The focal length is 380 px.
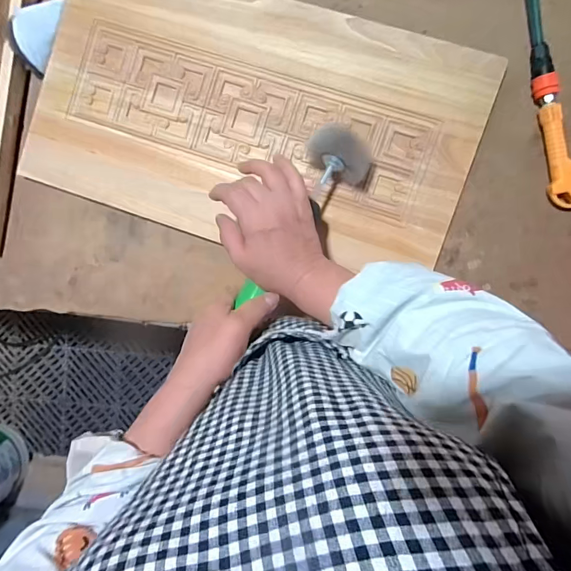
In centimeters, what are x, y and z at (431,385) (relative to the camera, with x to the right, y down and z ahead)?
(9.7, 6.6, 26.2)

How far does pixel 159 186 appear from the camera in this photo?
0.501m

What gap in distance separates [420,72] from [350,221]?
19.7 centimetres

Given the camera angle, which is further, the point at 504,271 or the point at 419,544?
the point at 504,271

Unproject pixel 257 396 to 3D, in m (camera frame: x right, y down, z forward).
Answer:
(-0.021, 0.083, 0.293)

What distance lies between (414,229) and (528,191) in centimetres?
14.6

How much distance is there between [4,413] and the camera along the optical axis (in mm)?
1358

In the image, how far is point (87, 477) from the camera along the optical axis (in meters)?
0.302

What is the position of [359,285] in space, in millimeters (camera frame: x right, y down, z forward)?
(62, -1, 325)

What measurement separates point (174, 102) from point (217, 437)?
1.410 feet

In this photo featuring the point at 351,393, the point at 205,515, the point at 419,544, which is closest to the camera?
the point at 419,544

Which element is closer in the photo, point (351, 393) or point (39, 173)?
point (351, 393)

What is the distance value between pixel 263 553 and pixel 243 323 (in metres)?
0.225

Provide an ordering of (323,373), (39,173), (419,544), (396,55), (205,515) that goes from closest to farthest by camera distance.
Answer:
(419,544) < (205,515) < (323,373) < (396,55) < (39,173)

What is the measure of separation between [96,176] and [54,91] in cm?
13.0

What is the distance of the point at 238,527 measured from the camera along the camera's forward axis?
17.5 cm

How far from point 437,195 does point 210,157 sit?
29.4 cm

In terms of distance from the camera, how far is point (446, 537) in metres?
0.148

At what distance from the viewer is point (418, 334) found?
0.281m

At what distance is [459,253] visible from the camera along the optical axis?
0.494 m

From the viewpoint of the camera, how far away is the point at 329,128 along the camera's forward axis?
0.430m

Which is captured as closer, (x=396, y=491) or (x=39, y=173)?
(x=396, y=491)

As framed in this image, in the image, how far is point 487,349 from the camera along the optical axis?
25.2cm
